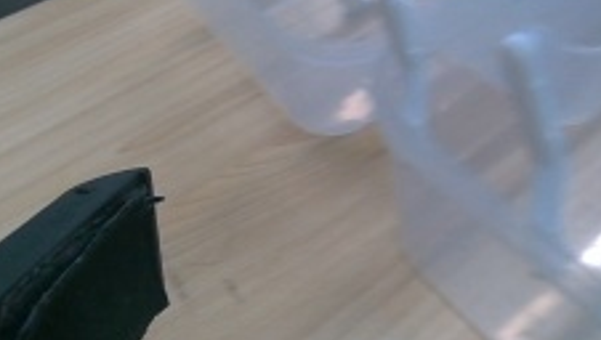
Checking: how far is point column 179, row 150 from my camera right now?
1: 33 cm
2: 19 cm
1: 33 cm

Length of the straight line joining point column 283, row 232 and point column 477, row 314?
1: 5 cm
2: 10 cm
2: 10 cm

Does the camera see point column 142, row 131 from a shorter distance than point column 283, row 232?
1: Yes
2: No
2: No

Checking: how far is point column 280, row 298 from my camera right now?
1: 26 cm
2: 49 cm
1: 26 cm

